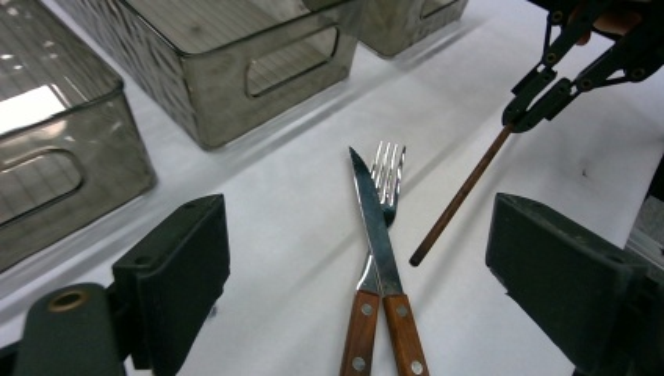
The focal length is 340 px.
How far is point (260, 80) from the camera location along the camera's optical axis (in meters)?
0.28

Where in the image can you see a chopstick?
[461, 193]

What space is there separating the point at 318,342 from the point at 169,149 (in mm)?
158

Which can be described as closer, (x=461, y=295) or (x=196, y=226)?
(x=196, y=226)

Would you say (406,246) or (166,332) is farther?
(406,246)

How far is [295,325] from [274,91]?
0.15 meters

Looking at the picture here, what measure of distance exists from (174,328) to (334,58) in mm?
235

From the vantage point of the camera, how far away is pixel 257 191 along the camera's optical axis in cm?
22.2

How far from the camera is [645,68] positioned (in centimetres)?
18.1

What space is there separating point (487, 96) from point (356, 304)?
0.24 metres

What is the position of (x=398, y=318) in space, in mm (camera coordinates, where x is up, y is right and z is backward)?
(-68, 35, -178)

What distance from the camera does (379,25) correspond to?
31.1 centimetres

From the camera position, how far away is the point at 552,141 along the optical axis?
297 millimetres

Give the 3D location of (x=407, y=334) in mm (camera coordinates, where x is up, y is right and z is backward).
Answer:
(-75, 39, -174)

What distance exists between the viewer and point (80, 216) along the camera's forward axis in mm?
182

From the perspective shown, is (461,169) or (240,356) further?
(461,169)

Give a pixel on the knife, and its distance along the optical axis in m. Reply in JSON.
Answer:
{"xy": [376, 224], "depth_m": 0.212}

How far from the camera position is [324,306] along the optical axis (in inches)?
7.35

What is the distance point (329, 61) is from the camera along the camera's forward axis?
0.26m
